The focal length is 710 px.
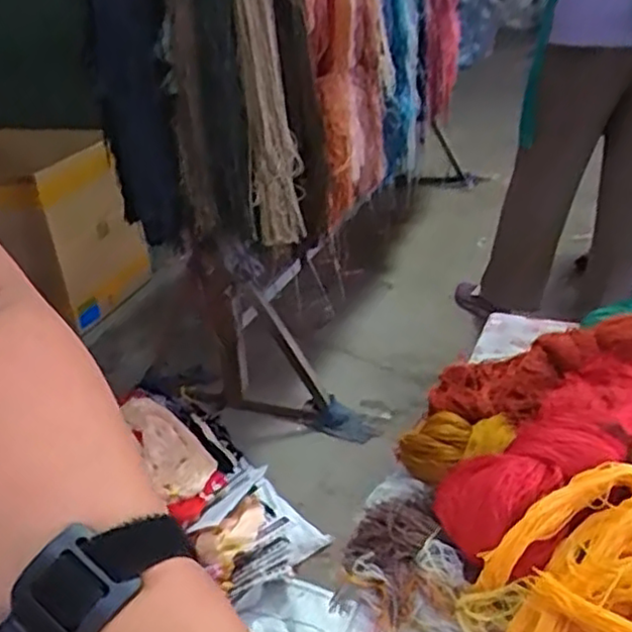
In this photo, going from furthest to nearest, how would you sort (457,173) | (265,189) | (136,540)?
(457,173), (265,189), (136,540)

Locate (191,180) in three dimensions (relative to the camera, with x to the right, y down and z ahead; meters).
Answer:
(-0.257, -0.279, 1.456)

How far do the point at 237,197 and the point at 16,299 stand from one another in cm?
108.7

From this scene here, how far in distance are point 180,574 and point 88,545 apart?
0.112 ft

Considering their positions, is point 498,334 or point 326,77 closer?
point 498,334

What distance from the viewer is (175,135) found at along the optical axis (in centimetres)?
142.5

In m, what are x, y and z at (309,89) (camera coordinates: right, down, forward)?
(-0.014, -0.417, 1.332)

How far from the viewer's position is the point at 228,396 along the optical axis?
170.3cm

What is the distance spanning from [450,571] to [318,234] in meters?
0.914

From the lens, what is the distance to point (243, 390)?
1.668 meters

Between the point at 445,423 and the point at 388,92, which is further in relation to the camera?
the point at 388,92

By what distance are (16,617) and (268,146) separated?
114.7 cm

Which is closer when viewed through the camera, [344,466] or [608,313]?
[608,313]

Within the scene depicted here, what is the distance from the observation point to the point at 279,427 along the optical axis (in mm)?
1689

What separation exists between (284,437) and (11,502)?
1.434m

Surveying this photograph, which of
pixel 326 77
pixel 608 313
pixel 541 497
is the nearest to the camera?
pixel 541 497

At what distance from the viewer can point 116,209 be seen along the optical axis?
2.110m

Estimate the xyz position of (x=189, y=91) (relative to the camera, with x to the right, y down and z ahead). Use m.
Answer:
(-0.239, -0.421, 1.338)

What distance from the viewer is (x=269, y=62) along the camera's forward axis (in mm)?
1249

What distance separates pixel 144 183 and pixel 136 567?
1.362m

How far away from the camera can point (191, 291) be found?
1651mm

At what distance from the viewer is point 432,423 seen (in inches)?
26.05

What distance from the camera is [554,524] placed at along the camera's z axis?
1.691 feet
